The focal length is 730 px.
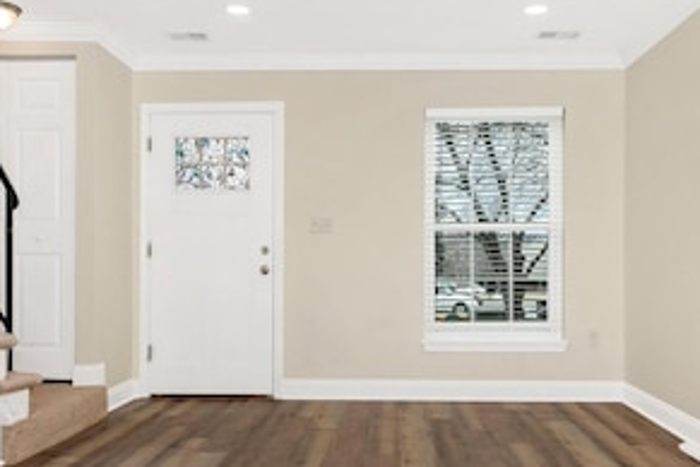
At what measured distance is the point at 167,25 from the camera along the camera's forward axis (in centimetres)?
466

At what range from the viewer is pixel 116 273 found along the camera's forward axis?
4925 mm

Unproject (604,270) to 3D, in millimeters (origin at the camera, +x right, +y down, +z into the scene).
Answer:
(1763, 285, 5504)

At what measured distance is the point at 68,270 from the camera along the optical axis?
15.0 ft

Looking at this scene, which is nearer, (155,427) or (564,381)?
(155,427)

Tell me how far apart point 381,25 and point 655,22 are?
1625mm

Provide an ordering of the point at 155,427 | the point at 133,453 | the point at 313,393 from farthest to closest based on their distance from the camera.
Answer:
1. the point at 313,393
2. the point at 155,427
3. the point at 133,453

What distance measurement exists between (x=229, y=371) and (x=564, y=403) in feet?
7.76

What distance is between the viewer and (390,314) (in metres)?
5.39

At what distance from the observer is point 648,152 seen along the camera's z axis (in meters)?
5.11

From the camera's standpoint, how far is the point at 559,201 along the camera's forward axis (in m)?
5.59

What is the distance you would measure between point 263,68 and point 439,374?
256 centimetres

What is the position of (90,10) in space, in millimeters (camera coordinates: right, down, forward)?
(-1583, -1339, 4374)

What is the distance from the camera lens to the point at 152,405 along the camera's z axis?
16.0 ft

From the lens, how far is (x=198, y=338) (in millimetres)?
5291

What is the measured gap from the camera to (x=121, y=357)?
494 cm

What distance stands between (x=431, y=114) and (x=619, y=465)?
2826mm

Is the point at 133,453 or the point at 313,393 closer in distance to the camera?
the point at 133,453

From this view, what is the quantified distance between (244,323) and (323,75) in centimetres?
190

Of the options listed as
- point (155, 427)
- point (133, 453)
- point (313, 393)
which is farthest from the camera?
point (313, 393)

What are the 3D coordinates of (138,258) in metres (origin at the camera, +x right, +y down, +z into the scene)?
(-1.57, 0.19, 5.23)

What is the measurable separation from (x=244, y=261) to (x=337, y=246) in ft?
2.27
